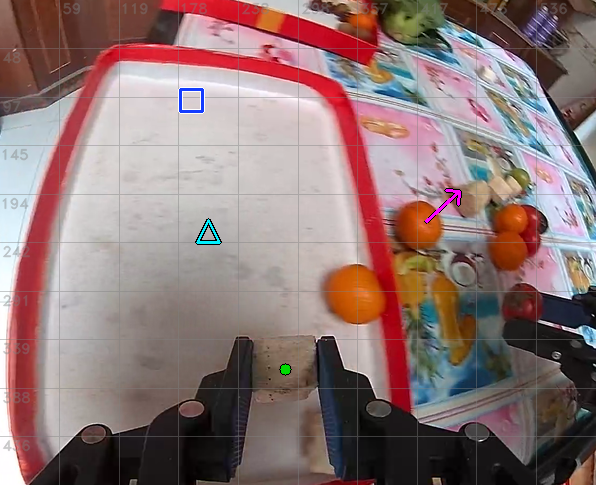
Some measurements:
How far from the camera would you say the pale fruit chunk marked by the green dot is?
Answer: Approximately 4.3 in
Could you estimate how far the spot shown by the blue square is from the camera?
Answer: Approximately 9.1 in
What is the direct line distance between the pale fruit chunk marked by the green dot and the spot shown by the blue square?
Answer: Approximately 8.4 in
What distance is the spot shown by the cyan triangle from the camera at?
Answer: Approximately 7.5 in
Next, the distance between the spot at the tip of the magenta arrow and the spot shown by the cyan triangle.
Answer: Approximately 8.6 in
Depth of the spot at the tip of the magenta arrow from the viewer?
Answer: Approximately 10.6 in
